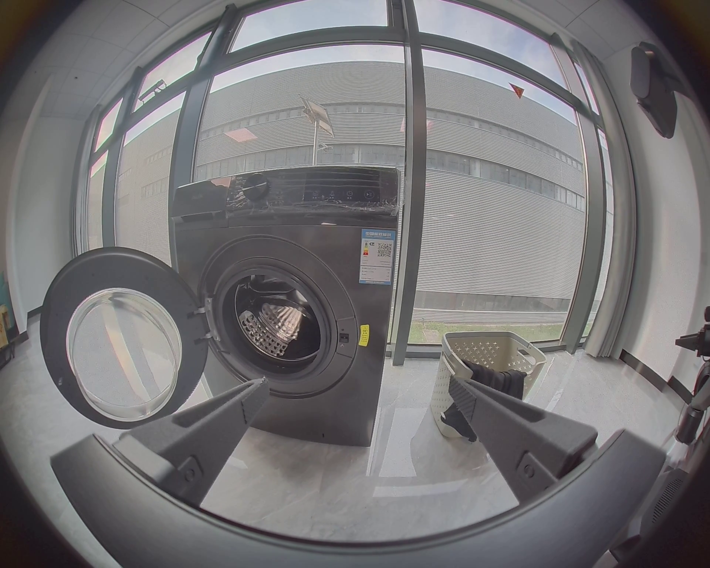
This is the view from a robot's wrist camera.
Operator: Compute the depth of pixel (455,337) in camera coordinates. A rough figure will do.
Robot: 715 mm
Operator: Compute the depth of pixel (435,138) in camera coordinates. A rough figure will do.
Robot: 826 mm
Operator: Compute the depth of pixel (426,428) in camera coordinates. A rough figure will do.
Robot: 633 mm
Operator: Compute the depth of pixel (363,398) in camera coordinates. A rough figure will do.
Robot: 484 mm
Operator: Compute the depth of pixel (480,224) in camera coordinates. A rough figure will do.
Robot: 940 mm
